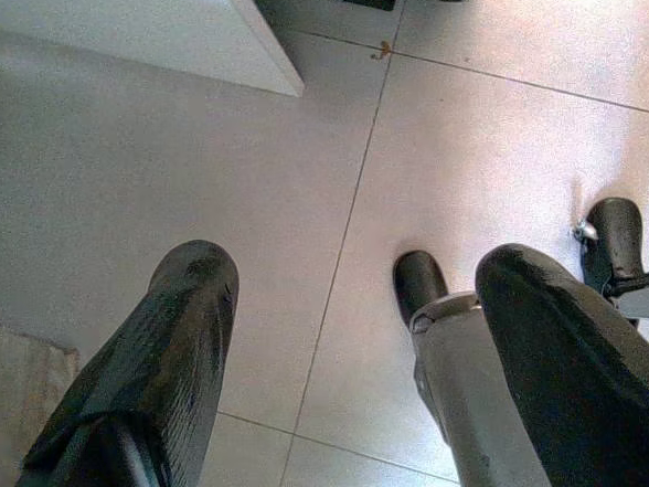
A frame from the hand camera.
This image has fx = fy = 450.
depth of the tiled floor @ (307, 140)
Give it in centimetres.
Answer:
Approximately 61.5 cm
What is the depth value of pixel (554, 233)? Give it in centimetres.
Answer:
Approximately 59.5 cm
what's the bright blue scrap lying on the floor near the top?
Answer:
it's orangey-brown, not blue, and hard to identify
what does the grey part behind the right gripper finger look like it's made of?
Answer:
metal, by the look of it
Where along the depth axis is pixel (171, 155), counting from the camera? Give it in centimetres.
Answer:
Approximately 64.3 cm
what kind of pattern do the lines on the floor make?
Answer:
a grid of thin dark lines
